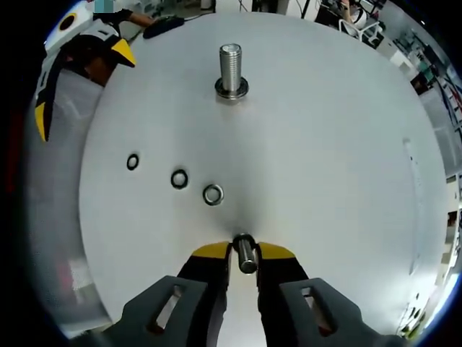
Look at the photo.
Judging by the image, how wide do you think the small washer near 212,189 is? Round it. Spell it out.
Two centimetres

